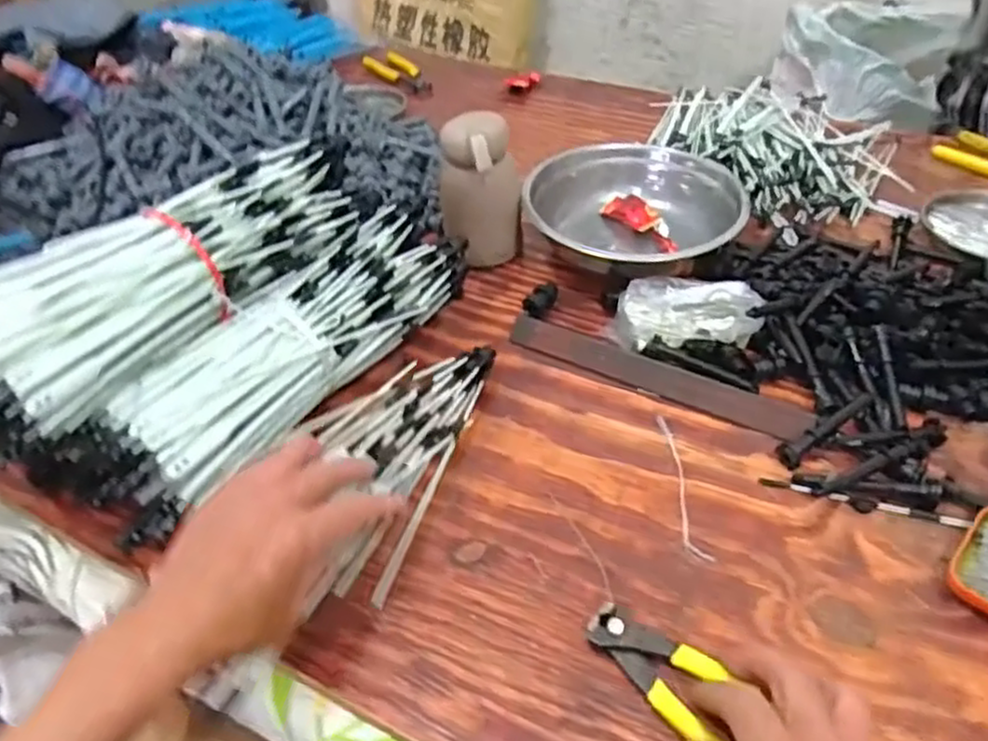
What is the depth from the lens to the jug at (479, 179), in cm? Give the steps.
Opposite edges: (479, 110), (481, 268)
Actual size across the line of sight ≈ 15.4 cm
Size in pixels = √((481 - 479)² + (268 - 110)²) = 158 px
Focal length ≈ 740 px
Distance = focal length × actual size / size in pixels = 740 × 15.4 / 158 = 72.1 cm
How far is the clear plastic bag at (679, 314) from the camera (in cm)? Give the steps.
Opposite edges: (613, 319), (763, 319)
Actual size across the line of sight ≈ 13.0 cm
Size in pixels = 763 - 613 = 150 px
Distance = focal length × actual size / size in pixels = 740 × 13.0 / 150 = 64.1 cm
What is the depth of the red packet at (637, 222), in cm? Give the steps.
Opposite edges: (603, 204), (677, 249)
Actual size across the line of sight ≈ 9.2 cm
Size in pixels = √((677 - 603)² + (249 - 204)²) = 87 px
Distance = focal length × actual size / size in pixels = 740 × 9.2 / 87 = 78.3 cm
